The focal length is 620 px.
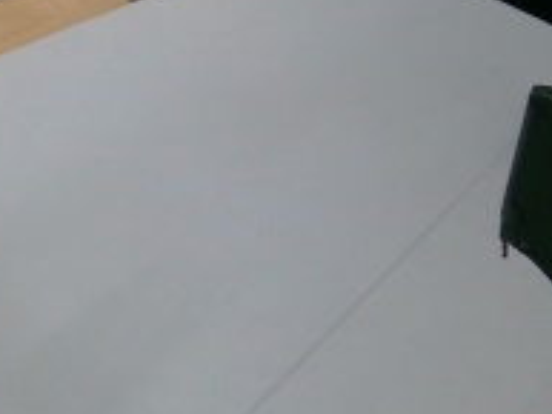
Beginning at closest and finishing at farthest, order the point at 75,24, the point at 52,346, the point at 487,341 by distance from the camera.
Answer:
the point at 52,346, the point at 487,341, the point at 75,24

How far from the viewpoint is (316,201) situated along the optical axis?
39.0 centimetres

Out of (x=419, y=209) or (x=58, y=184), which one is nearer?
(x=58, y=184)

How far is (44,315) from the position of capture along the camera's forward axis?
29.8 centimetres

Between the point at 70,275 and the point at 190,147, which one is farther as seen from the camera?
the point at 190,147

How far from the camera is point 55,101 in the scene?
0.402 metres

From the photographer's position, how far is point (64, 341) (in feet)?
0.956

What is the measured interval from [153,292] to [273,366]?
7.1cm

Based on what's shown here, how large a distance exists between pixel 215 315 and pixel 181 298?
0.065 feet

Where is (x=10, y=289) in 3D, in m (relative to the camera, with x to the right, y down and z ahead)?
(-0.135, 0.042, 0.303)

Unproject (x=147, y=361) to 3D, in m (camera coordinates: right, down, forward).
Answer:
(-0.062, 0.073, 0.295)

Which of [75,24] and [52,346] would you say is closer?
[52,346]

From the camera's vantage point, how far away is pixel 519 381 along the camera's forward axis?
0.333m

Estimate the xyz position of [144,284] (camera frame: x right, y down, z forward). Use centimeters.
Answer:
(-7.0, 4.0, 32.3)

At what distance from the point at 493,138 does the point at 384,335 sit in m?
0.204

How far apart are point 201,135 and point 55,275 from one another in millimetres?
142

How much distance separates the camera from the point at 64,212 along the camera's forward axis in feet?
1.121

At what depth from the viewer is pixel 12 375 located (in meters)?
0.275

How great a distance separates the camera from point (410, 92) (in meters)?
0.488

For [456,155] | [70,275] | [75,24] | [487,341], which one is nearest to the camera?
[70,275]

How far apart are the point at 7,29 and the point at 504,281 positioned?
0.411 metres

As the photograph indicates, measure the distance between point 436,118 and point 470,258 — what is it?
0.130m

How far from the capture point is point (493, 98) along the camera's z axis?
503 millimetres
